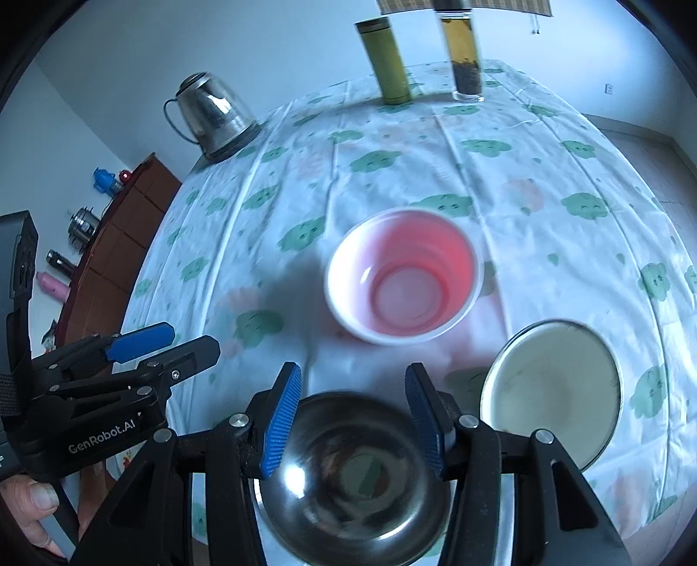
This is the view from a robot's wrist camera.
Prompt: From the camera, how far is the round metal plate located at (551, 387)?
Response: Depth: 15.5 centimeters.

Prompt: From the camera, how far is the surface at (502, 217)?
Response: Depth: 23.0 centimeters.

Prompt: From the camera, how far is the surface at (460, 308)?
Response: Depth: 16.3 centimeters.

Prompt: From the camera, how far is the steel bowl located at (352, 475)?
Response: Depth: 16.7 centimeters.

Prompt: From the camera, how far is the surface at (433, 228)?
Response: Depth: 20.3 centimeters.

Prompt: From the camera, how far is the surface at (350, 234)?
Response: Depth: 21.5 centimeters.

